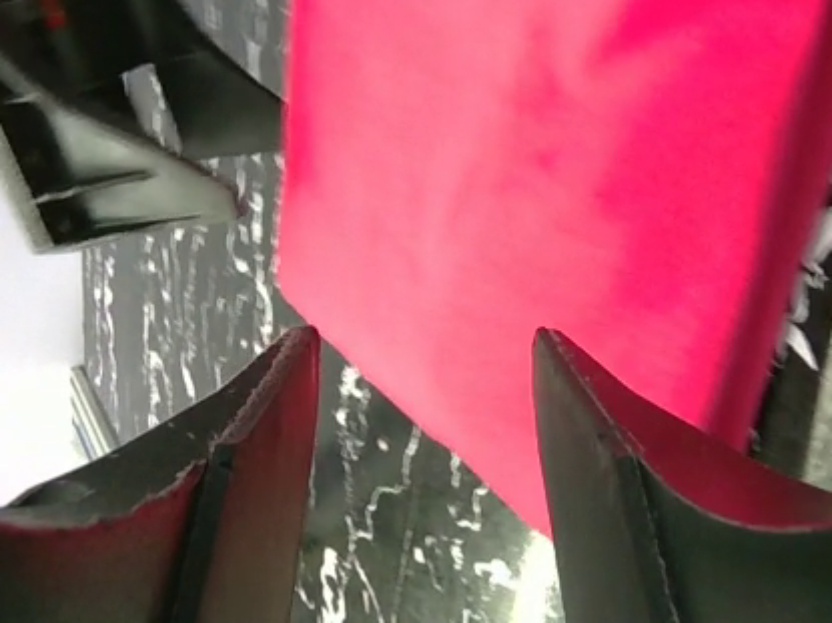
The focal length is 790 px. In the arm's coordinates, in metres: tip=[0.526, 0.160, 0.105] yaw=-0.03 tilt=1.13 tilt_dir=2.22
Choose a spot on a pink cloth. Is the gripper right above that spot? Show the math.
Pink cloth: pixel (588, 33)
Spot straight below the gripper: (650, 304)
Offset right in the picture ≈ -0.012 m
Offset up in the picture ≈ 0.065 m
Picture right, in the arm's axes = (cos(yaw), sin(yaw)) = (cos(-0.03), sin(-0.03)) = (1.000, -0.030)
Picture up, in the arm's axes = (-sin(yaw), cos(yaw)) = (0.030, 1.000)
Move = offset right × picture right + offset up × picture up = -0.012 × (1.000, -0.030) + 0.065 × (0.030, 1.000) = (-0.010, 0.065) m
Goal = tip + move = (0.526, 0.160) + (-0.010, 0.065) = (0.516, 0.225) m
Length of the move = √((-0.010)² + 0.065²) = 0.066 m
Lined up (within 0.02 m)? 0.066 ≥ 0.02, so no
